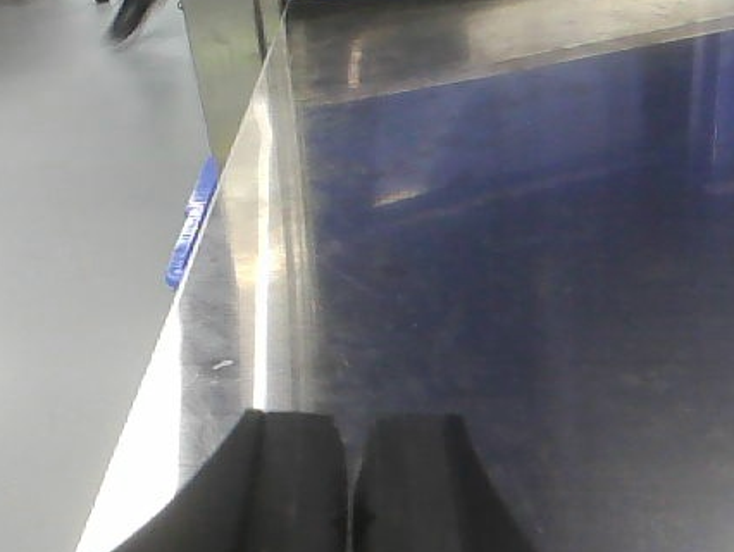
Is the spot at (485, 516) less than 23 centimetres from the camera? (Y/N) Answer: Y
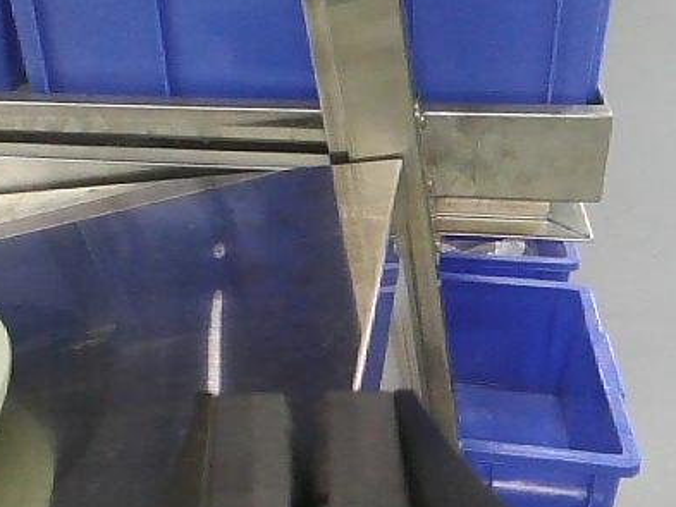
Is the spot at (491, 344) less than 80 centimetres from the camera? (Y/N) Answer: N
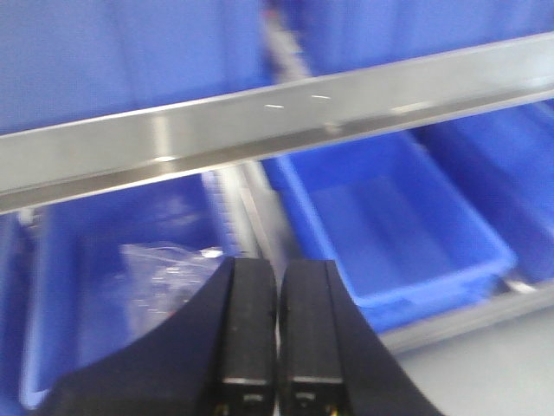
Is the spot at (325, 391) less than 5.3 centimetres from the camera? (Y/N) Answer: N
